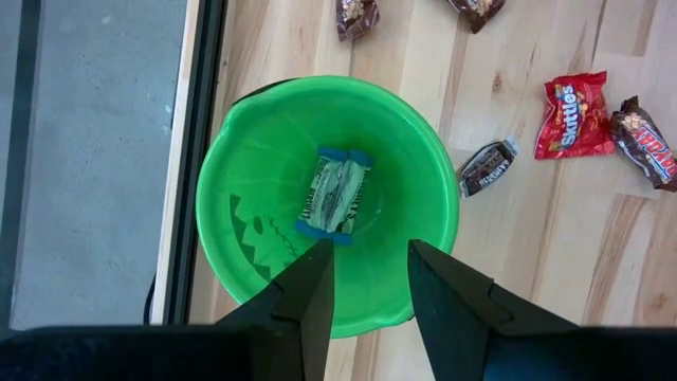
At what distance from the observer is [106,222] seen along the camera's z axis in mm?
1255

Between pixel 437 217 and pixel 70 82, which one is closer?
pixel 437 217

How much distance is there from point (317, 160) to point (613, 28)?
30.4 cm

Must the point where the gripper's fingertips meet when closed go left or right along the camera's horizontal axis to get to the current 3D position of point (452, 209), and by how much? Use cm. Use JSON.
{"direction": "right", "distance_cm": 5.8}

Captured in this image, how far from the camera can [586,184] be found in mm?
331

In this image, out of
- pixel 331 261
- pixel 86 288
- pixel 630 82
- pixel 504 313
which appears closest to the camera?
pixel 504 313

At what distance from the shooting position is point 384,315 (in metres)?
0.216

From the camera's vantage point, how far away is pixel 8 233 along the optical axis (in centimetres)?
130.2

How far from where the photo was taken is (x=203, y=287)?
0.370 metres

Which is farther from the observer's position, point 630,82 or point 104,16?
point 104,16

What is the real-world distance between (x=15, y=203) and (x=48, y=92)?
444mm

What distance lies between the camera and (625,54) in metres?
0.319

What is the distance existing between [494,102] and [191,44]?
30.2 cm

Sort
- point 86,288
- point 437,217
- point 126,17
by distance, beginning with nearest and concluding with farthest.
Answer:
point 437,217
point 126,17
point 86,288

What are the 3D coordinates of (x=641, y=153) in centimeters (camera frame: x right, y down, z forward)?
(27.2, -3.6, 30.8)

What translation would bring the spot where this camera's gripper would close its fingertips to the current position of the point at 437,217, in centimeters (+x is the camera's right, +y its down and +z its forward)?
(5.2, -0.4, 11.2)

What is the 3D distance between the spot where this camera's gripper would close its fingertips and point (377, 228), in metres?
0.226

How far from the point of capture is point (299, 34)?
340 millimetres

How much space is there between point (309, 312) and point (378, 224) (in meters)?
0.274

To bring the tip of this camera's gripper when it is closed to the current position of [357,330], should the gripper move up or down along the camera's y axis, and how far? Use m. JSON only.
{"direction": "down", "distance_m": 0.069}

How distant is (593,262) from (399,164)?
22.8 centimetres

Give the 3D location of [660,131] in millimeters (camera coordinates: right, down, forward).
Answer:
(302, -59, 322)

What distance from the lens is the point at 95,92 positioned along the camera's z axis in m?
1.219

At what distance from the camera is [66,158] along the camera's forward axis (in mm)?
1253

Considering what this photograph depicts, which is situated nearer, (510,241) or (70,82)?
(510,241)

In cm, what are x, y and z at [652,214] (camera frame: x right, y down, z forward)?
(30.1, 2.0, 32.8)

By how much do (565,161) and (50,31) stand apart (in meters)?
1.639
